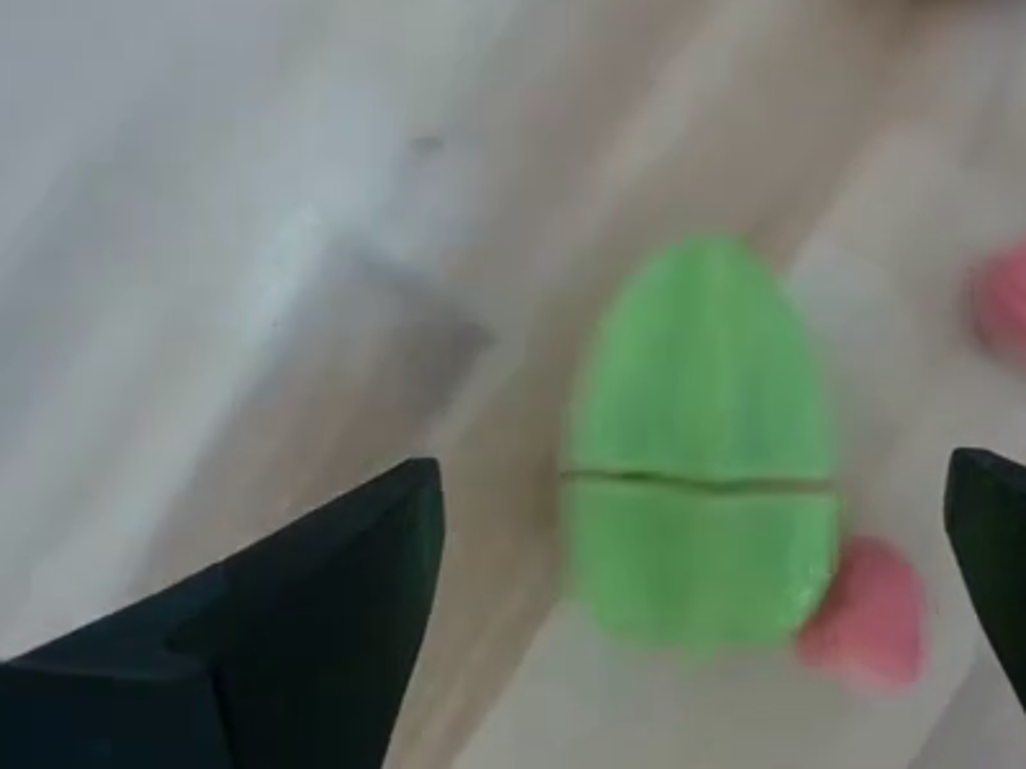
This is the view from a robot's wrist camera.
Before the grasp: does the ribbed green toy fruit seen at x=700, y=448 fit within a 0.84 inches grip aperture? no
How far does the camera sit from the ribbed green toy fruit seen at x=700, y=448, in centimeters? 14.2 centimeters from the camera.
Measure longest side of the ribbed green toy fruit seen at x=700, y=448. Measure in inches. About 2.9 inches.
